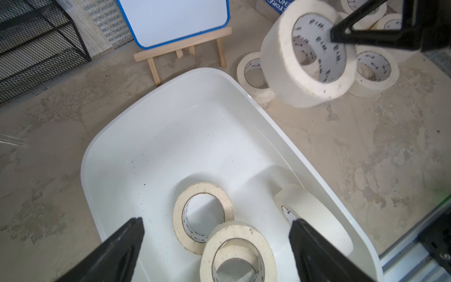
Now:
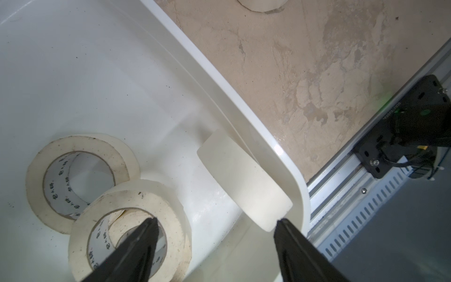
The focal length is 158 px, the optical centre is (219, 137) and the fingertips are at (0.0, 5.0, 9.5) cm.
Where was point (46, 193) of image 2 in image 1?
[182, 216]
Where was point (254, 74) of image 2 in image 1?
[319, 159]
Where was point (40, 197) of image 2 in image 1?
[179, 218]
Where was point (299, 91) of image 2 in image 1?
[357, 176]
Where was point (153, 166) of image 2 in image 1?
[241, 213]
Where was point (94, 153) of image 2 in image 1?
[215, 196]
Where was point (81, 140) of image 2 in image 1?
[209, 186]
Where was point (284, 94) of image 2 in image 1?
[344, 176]
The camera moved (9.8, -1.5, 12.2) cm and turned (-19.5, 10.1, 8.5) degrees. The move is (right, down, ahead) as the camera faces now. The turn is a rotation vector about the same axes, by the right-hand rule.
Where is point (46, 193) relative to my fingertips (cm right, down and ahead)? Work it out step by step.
Same point in image 1: (182, 216)
Lens distortion: small
Without the rotation = (182, 216) rotated by (19.5, -10.1, -8.5) degrees = (165, 165)
Parallax in x = 165 - 46 = 119 px
Pixels from centre = 165 - 219 = -54 px
Depth = (focal length × move right - pixels from centre × move ahead) / parallax = (158 × 9.8 - (-54) × 12.2) / 119 = (1548.4 - (-658.8)) / 119 = 2207.2 / 119 = 18.5 cm
Right of the camera ≈ -20.3 cm
Down from the camera ≈ 6.3 cm
From the fingertips = (right, down, depth) - fingertips = (-20.3, 6.3, 18.5) - (0.0, 5.0, 9.5) = (-20.3, 1.3, 9.0) cm
Would the fingertips close on that exact spot? no
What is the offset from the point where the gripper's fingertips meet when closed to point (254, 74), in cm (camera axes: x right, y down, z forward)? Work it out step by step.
Same point in image 1: (319, 159)
Lens distortion: small
Without the rotation = (319, 159) rotated by (19.5, -10.1, -8.5) degrees = (284, 93)
Parallax in x = 284 - 254 = 30 px
Pixels from centre = 284 - 219 = 65 px
Depth = (focal length × move right - pixels from centre × move ahead) / parallax = (158 × 9.8 - 65 × 12.2) / 30 = (1548.4 - 793) / 30 = 755.4 / 30 = 25.2 cm
Right of the camera ≈ 5.7 cm
Down from the camera ≈ -9.4 cm
From the fingertips = (right, down, depth) - fingertips = (5.7, -9.4, 25.2) - (0.0, 5.0, 9.5) = (5.7, -14.4, 15.7) cm
Would the fingertips close on that exact spot? no
